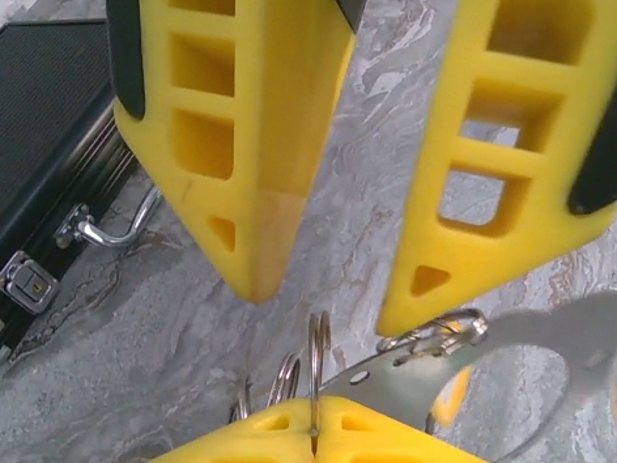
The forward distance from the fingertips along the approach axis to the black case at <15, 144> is 28.6 centimetres.
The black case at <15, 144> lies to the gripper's left.
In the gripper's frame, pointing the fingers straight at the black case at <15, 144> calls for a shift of 21.2 centimetres to the left and 2.6 centimetres down.
